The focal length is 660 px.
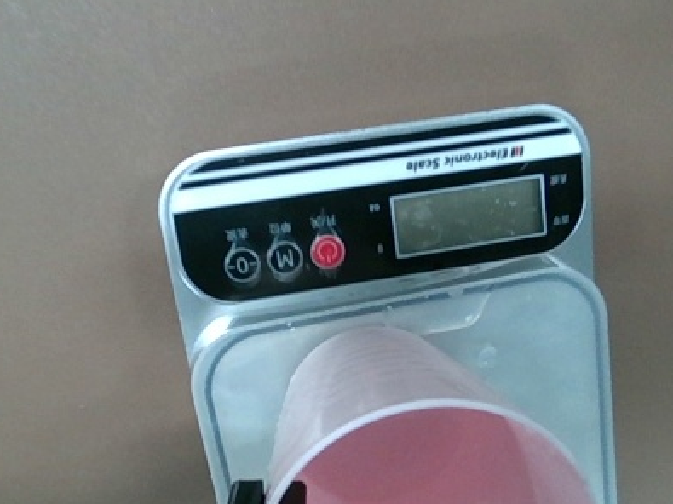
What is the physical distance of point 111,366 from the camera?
0.243 m

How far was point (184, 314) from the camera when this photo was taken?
224 millimetres

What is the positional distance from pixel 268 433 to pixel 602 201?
6.02 inches

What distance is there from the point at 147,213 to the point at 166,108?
0.037m

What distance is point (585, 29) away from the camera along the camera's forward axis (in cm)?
24.2

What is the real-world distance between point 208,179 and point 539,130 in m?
0.111

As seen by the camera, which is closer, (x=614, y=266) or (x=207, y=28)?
(x=207, y=28)

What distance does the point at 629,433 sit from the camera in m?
0.282

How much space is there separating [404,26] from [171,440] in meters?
0.176

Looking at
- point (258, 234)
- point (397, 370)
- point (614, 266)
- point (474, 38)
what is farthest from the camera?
point (614, 266)

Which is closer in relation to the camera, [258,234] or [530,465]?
[530,465]

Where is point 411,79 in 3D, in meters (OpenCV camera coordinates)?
(0.026, -0.061, 0.236)

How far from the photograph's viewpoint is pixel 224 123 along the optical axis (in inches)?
9.06

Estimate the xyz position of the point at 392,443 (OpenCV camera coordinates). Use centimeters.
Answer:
(1.9, 6.5, 22.3)

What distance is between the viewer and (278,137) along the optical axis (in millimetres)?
234

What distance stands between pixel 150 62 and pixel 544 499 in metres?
0.181

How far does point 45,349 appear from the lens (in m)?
0.237

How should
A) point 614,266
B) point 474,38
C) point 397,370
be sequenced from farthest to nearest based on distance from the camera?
point 614,266 → point 474,38 → point 397,370

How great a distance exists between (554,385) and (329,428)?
12.0 cm

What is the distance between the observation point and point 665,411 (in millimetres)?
283

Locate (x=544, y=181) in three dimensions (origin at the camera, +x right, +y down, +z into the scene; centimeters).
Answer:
(7.0, -2.4, 22.6)

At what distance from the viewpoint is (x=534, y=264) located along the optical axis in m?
0.231

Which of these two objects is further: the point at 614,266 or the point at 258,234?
the point at 614,266
